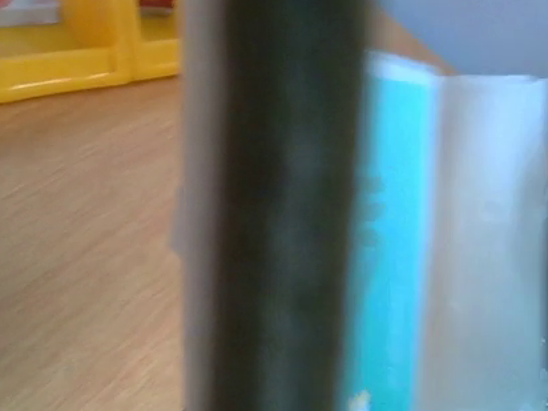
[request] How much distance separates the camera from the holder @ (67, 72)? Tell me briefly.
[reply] From the lens, the holder @ (67, 72) is about 37.5 cm away.
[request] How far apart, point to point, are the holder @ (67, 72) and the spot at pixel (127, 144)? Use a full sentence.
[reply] The spot at pixel (127, 144) lies at a distance from the holder @ (67, 72) of about 6.8 cm.
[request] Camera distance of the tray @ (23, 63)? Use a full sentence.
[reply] Relative to the camera, the tray @ (23, 63) sits at a depth of 35.1 cm.
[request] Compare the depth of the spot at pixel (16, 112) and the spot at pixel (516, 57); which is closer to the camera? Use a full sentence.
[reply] The nearer to the camera, of the spot at pixel (16, 112) and the spot at pixel (516, 57), is the spot at pixel (16, 112).
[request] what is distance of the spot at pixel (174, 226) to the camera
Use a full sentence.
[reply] In camera coordinates, the spot at pixel (174, 226) has a depth of 38.1 cm.
